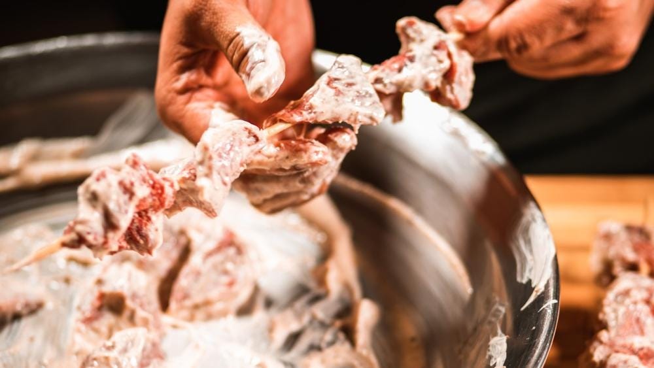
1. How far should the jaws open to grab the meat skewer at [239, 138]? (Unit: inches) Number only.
1.9
